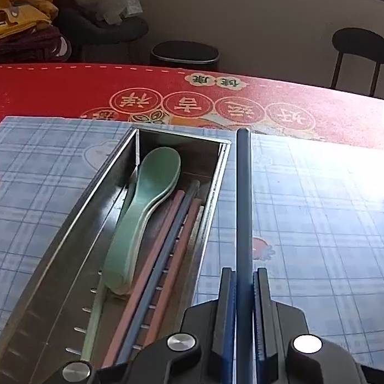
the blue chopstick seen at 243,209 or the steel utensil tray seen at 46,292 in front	The blue chopstick
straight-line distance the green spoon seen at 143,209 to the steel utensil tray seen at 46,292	0.096 m
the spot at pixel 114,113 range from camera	0.423 m
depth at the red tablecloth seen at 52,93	0.459 m
